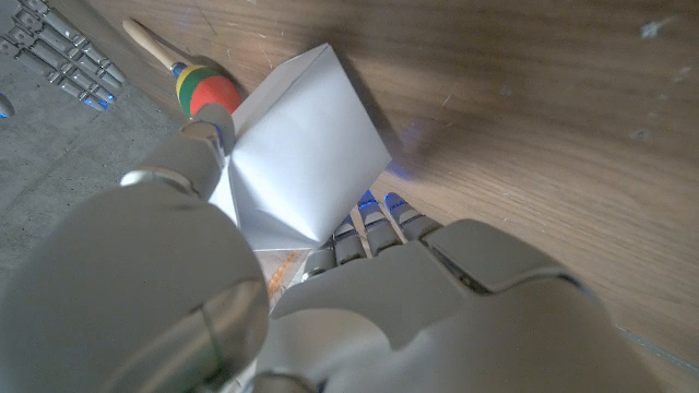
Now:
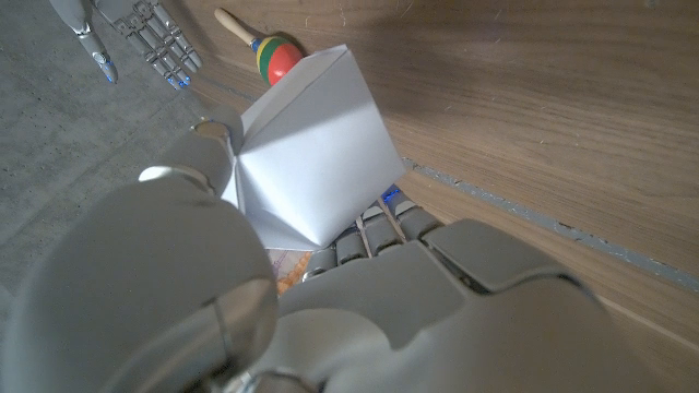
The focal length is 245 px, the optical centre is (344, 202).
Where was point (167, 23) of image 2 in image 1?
[67, 33]
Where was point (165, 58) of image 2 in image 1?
[75, 76]
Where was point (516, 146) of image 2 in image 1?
[475, 213]
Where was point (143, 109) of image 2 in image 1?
[80, 113]
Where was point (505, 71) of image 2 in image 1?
[457, 152]
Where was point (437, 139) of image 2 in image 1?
[394, 187]
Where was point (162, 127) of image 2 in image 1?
[107, 130]
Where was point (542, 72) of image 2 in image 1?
[498, 163]
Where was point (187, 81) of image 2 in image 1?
[111, 100]
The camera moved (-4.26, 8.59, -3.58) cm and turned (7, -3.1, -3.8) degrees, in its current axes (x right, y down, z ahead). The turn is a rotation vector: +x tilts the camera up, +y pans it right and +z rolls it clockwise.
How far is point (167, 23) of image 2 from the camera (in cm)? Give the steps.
Match in image 1: (67, 33)
Lens distortion: small, but non-square pixels can throw off triangulation
Depth ≈ 40.8 cm
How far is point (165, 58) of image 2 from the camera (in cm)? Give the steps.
Match in image 1: (75, 76)
Lens distortion: small, but non-square pixels can throw off triangulation
Depth ≈ 42.3 cm
